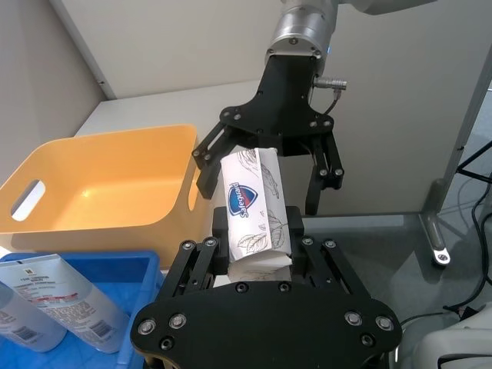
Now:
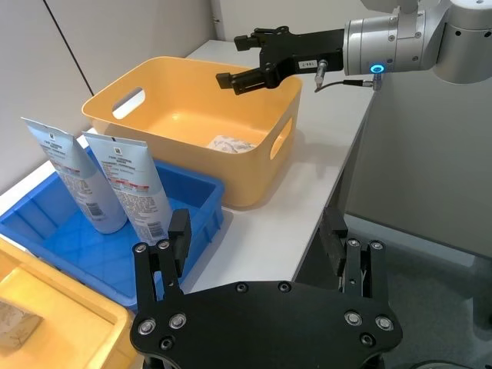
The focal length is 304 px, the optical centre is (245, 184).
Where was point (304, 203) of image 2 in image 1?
hidden
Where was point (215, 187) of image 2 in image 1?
[149, 259]
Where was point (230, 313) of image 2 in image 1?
on the gripper
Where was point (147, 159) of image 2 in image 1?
[65, 268]
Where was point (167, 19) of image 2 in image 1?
[47, 98]
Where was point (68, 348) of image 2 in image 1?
out of view
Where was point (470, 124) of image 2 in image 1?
[355, 111]
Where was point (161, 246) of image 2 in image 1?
on the gripper
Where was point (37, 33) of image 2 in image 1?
out of view
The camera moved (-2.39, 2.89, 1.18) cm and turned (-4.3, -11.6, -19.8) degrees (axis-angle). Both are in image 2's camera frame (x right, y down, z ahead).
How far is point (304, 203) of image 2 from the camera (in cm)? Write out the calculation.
Match in image 1: hidden, so can't triangulate
Depth ≈ 46.1 cm
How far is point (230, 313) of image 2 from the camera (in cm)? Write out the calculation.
Match in image 1: it moves with the camera, so can't triangulate
Depth ≈ 11.2 cm
